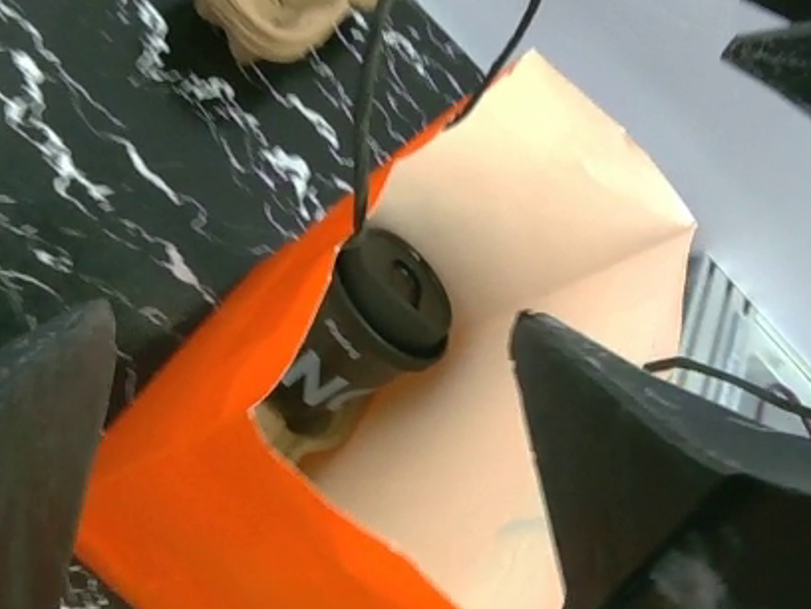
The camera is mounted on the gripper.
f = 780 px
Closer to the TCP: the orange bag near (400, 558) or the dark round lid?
It's the orange bag that's closer.
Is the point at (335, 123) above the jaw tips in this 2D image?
Yes.
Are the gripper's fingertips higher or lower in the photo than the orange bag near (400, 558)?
In the photo, the gripper's fingertips appear higher than the orange bag near (400, 558).
